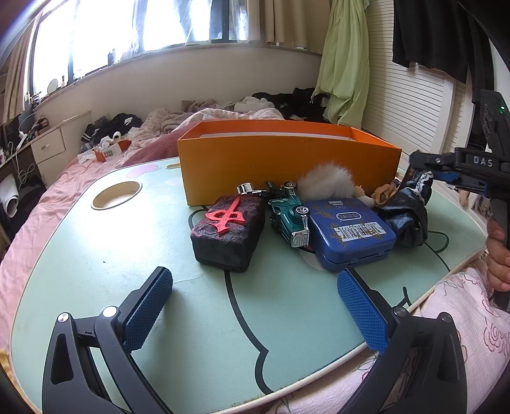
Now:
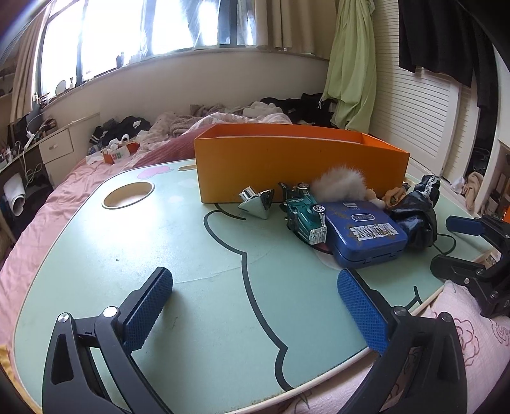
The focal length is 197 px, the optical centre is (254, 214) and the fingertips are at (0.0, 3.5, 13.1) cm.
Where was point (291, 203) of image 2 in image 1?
[275, 204]
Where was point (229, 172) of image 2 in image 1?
[213, 173]
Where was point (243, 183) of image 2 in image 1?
[230, 182]
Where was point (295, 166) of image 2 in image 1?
[280, 165]
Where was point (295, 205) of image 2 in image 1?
[279, 206]
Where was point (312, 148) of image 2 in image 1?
[300, 145]
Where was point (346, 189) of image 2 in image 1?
[332, 187]
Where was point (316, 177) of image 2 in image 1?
[302, 175]
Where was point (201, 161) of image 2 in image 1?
[185, 162]
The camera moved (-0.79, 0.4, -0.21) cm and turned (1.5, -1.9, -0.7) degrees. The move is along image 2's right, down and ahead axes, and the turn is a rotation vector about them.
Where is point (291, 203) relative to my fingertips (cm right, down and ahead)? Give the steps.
Match in image 1: (275, 204)
Lens distortion: small
Corrected for the turn = (275, 204) rotated by (-1.5, 1.9, 0.7) degrees = (282, 209)
Shift in x = 282 - 291 = -9 px, too small to triangulate
Depth ≈ 14.8 cm
Right of the camera = (x - centre x) * depth / focal length = (291 - 254) * 14.8 / 197 = 2.8 cm
Down from the camera = (y - centre y) * depth / focal length = (203 - 214) * 14.8 / 197 = -0.8 cm
Offset = (right, down, depth) - fingertips = (2.8, -0.8, 14.8) - (0.0, 3.5, 13.1) = (2.8, -4.3, 1.7) cm
Between the fingers? no
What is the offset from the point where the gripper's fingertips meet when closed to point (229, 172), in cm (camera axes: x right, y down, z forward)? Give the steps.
Match in image 1: (213, 173)
Lens distortion: small
Corrected for the turn = (213, 173) rotated by (-1.5, 1.9, 0.7) degrees = (220, 178)
Shift in x = 220 - 229 = -9 px, too small to triangulate
Depth ≈ 17.5 cm
Right of the camera = (x - centre x) * depth / focal length = (229 - 254) * 17.5 / 197 = -2.2 cm
Down from the camera = (y - centre y) * depth / focal length = (172 - 214) * 17.5 / 197 = -3.7 cm
Offset = (right, down, depth) - fingertips = (-2.2, -3.7, 17.5) - (0.0, 3.5, 13.1) = (-2.2, -7.2, 4.4) cm
Between the fingers? no
